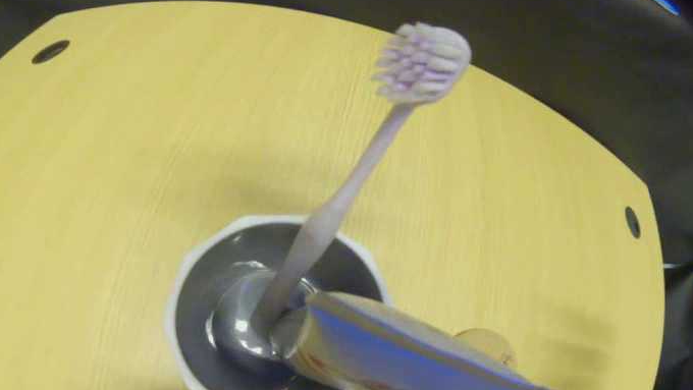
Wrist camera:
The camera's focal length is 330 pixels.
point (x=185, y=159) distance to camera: 25.3 cm
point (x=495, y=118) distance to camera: 37.5 cm
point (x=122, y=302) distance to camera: 18.9 cm
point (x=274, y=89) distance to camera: 30.8 cm
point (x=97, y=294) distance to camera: 18.5 cm
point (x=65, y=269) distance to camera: 18.4 cm
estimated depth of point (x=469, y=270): 27.6 cm
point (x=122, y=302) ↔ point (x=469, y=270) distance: 29.9 cm
